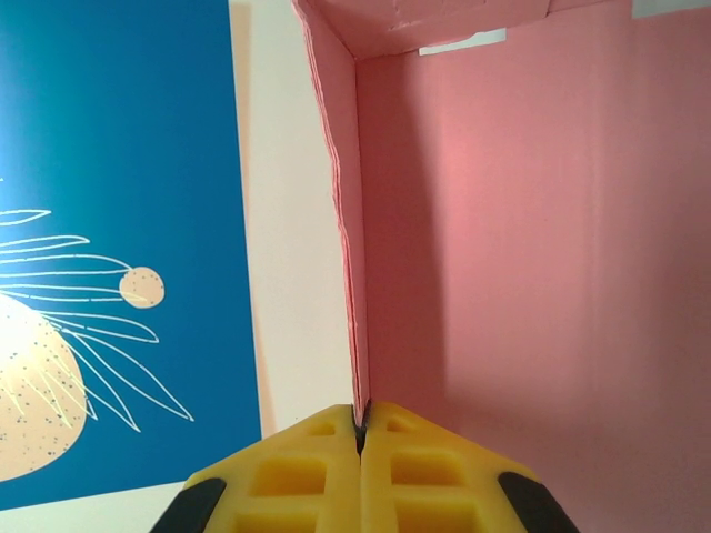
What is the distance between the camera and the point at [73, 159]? 336 mm.
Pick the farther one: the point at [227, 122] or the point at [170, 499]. The point at [170, 499].
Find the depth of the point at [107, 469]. 391 mm.
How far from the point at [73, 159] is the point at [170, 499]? 315 mm.
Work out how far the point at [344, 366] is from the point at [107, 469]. 233 mm.
